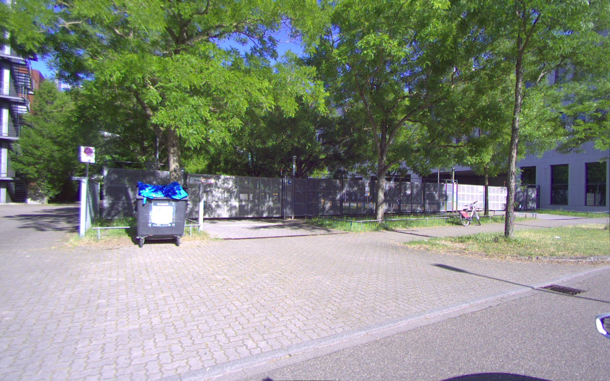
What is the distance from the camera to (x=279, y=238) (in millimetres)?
9680

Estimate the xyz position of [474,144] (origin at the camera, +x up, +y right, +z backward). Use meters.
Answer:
(2.16, 7.85, -14.69)

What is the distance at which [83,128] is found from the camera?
49.8 feet

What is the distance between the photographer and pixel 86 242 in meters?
7.72

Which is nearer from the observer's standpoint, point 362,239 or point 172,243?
point 172,243

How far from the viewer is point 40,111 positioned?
26315 mm

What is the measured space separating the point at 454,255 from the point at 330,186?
11.5 m

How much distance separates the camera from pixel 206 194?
1522 cm

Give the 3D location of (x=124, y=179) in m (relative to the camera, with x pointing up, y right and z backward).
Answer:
(0.54, -7.78, -13.33)

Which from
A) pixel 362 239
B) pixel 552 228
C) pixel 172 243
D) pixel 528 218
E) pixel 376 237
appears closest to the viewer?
pixel 172 243

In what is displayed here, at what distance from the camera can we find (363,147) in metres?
18.8

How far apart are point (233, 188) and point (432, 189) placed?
605 inches

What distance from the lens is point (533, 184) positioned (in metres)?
32.1

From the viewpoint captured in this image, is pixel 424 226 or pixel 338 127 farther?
pixel 338 127

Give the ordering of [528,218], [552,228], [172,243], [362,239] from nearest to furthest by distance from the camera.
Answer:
1. [172,243]
2. [362,239]
3. [552,228]
4. [528,218]

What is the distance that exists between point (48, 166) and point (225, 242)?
27.9 metres

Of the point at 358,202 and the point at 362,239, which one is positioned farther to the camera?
the point at 358,202

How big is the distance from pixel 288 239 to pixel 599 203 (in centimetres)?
3207

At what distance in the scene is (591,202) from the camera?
28.5 meters

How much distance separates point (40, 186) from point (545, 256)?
34.5 metres

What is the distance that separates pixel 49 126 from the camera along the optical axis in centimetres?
2580

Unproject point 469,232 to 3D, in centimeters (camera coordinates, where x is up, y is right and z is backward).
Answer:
(-134, 566, -1091)

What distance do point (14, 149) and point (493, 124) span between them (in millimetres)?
33999
